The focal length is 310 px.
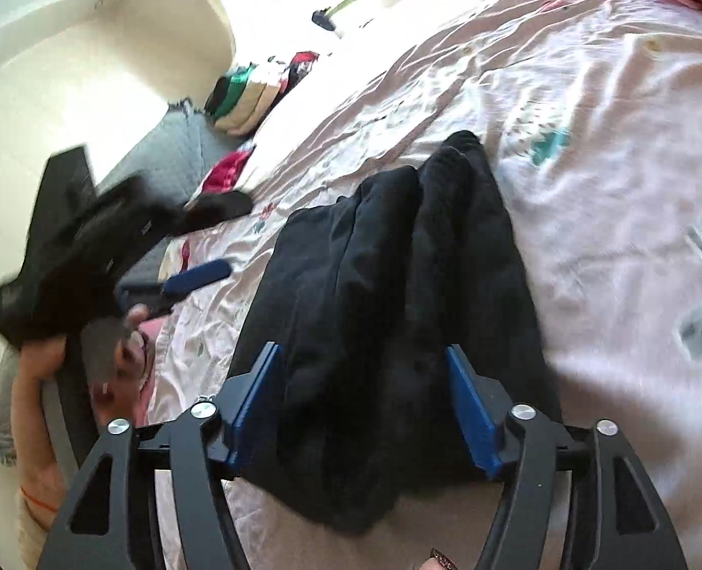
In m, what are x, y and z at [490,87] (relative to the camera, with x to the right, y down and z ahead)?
(0.150, -0.213, 0.260)

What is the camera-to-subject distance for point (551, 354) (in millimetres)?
129

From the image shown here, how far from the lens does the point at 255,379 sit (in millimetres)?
95

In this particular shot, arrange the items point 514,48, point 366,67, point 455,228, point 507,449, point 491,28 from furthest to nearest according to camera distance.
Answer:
point 366,67
point 491,28
point 514,48
point 455,228
point 507,449

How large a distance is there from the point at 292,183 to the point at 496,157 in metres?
0.45

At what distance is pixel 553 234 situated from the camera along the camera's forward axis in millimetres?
158

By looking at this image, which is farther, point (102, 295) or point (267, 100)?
point (267, 100)

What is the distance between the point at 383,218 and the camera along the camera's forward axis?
0.593 feet

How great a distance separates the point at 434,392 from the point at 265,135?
1488mm

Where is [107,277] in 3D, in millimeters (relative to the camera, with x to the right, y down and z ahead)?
(-127, -2, 125)

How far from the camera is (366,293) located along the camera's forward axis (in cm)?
15.7

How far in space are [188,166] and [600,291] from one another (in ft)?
5.72

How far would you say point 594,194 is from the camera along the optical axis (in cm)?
14.4

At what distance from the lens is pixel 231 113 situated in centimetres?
164.9

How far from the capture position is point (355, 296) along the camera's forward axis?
15.7cm

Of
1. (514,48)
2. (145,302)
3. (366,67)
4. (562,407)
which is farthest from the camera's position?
(366,67)

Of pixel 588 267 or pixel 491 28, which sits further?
pixel 491 28

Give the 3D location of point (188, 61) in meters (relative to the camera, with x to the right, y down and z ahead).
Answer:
(-1.496, -1.990, 1.960)

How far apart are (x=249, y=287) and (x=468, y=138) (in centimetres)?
40.0

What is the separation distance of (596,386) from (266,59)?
7.499 feet

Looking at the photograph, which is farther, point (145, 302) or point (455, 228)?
point (145, 302)

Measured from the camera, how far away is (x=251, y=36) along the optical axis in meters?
1.73

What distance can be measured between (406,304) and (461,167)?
4.23 inches
